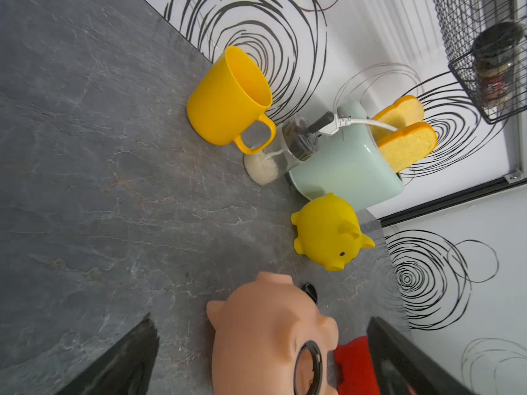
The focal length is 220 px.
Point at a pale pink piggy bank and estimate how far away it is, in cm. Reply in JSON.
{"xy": [274, 336], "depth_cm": 16.5}
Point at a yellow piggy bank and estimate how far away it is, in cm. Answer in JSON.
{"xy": [329, 239], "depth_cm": 34.1}
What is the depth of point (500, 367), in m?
0.56
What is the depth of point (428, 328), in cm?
68.6
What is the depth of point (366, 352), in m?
0.33
